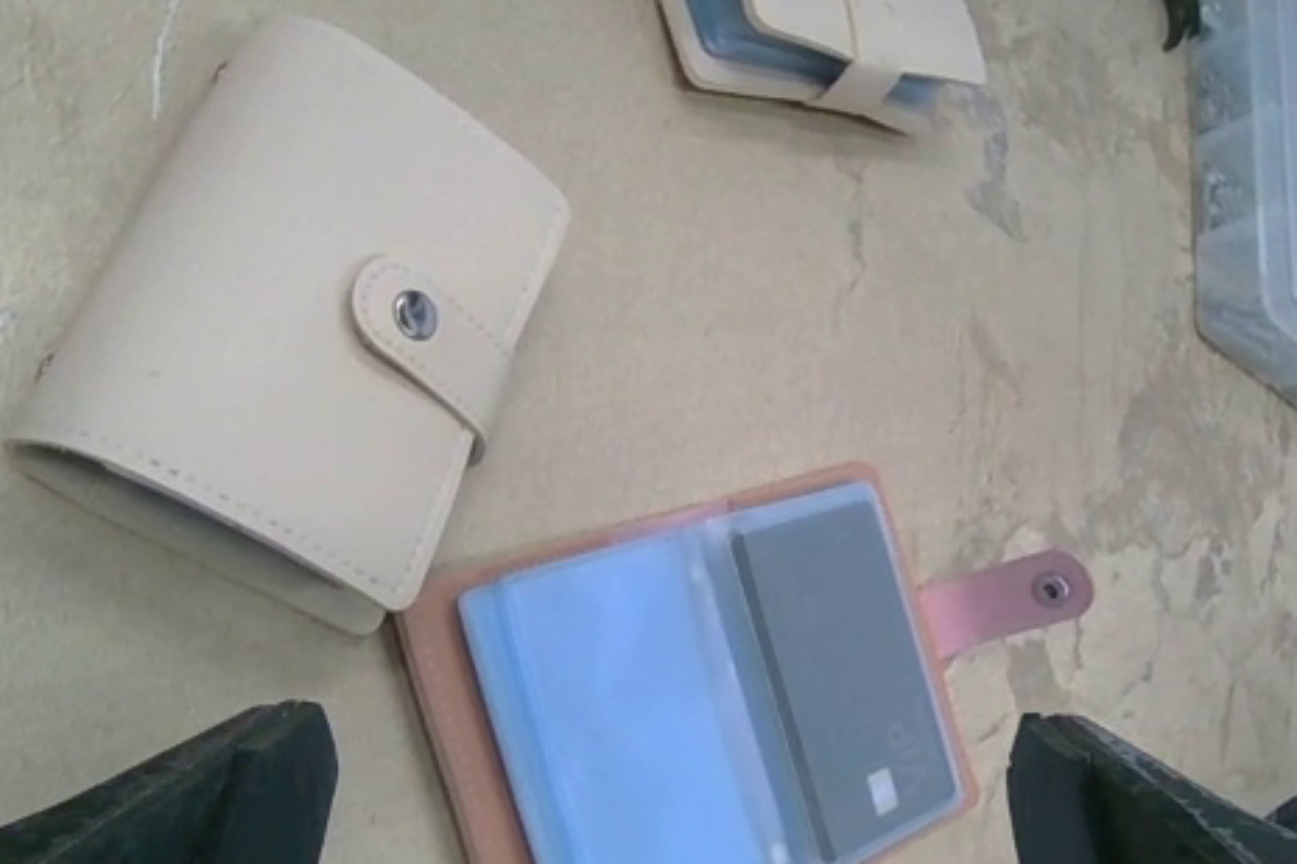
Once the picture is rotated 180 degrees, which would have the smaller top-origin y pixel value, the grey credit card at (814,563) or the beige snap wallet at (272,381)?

the grey credit card

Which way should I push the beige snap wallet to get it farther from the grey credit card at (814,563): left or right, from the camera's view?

left

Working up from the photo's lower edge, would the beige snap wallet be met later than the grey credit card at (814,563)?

yes

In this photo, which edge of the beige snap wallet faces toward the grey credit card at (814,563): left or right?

right

